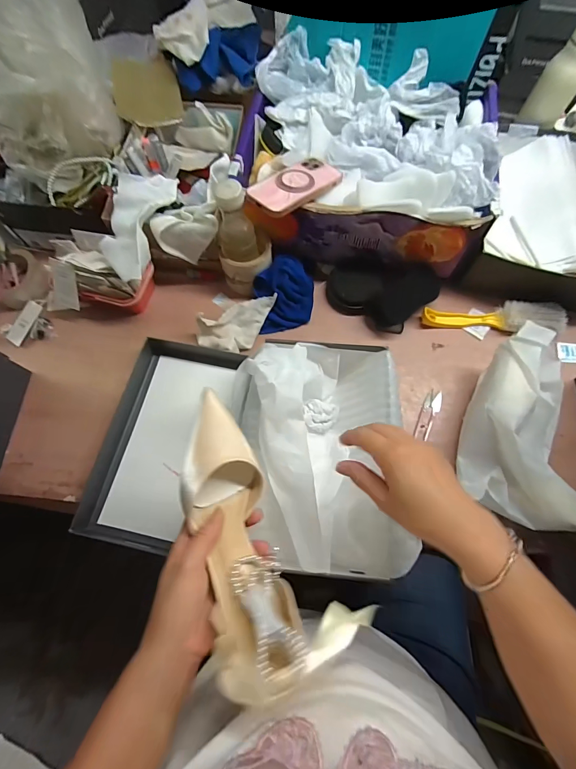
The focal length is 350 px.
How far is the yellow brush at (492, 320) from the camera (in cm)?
58.5
